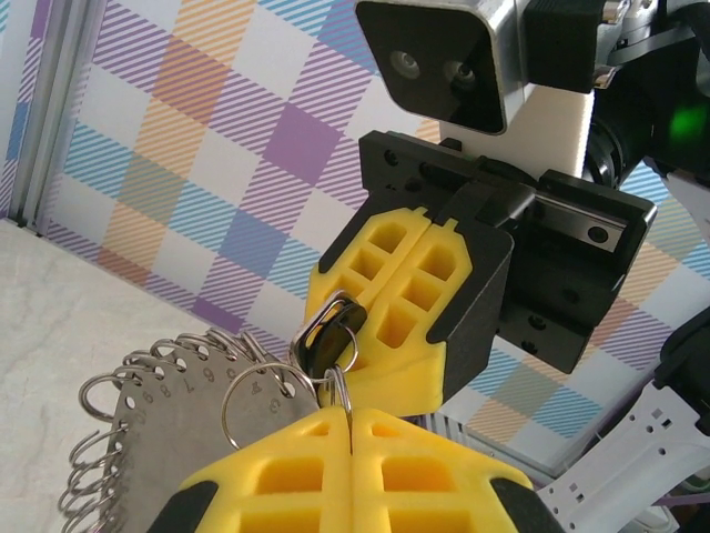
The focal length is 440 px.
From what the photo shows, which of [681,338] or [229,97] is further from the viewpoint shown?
[229,97]

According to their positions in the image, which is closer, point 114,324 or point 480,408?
point 114,324

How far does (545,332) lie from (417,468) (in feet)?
0.345

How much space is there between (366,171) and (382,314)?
72 millimetres

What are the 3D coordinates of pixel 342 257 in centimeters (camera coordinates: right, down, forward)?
(-0.2, -0.4, 14.1)

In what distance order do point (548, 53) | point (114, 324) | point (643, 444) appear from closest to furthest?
1. point (548, 53)
2. point (643, 444)
3. point (114, 324)

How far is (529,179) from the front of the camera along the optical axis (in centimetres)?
15.0

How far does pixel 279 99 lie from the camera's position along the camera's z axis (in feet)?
1.978

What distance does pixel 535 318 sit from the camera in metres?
0.161

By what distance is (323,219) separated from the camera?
0.665 metres

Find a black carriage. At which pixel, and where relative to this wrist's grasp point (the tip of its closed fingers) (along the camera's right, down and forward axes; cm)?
[555,267], offset (6.8, -3.5, 5.2)

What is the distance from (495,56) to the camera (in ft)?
0.330

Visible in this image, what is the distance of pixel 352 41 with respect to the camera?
56.7cm

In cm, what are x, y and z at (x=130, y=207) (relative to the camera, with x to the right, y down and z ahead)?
(-34.5, -9.6, 68.5)

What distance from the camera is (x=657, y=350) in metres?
0.702

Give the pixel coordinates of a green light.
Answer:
(693, 122)

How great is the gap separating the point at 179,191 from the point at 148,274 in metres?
0.162

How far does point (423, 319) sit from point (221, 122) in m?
0.584

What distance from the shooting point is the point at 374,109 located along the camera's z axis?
0.598 m
